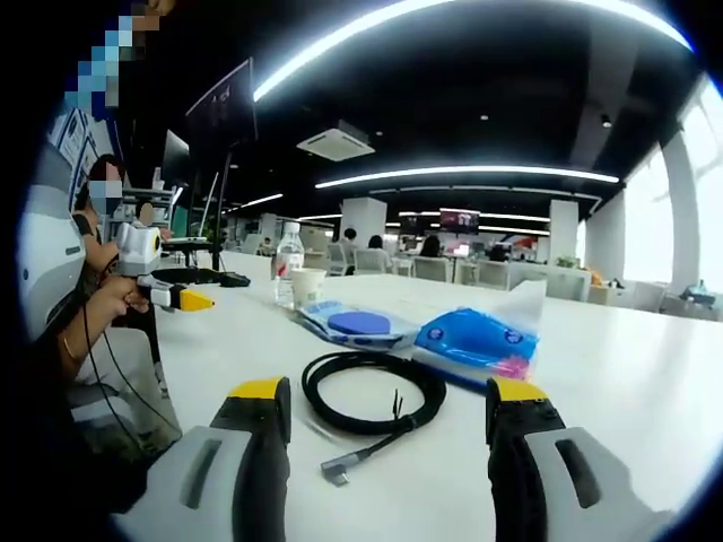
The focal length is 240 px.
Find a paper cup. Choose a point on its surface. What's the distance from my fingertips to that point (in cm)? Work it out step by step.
Where the fingertips would meet: pixel (402, 373), depth ≈ 12.8 cm
Paper cup: pixel (307, 281), depth ≈ 43.1 cm
Forward = object depth - fingertip depth = 43.1 - 12.8 = 30.3 cm
Right of the fingertips ≈ -14.9 cm
Down from the fingertips ≈ -4.4 cm
Straight-line distance = √(forward² + right² + down²) = √(30.3² + (-14.9)² + (-4.4)²) = 34.1 cm
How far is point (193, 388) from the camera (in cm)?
15.5
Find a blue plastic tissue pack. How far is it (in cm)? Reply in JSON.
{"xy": [340, 324], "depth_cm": 37.6}
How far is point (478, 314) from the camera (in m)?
0.257
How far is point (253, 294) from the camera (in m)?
0.583
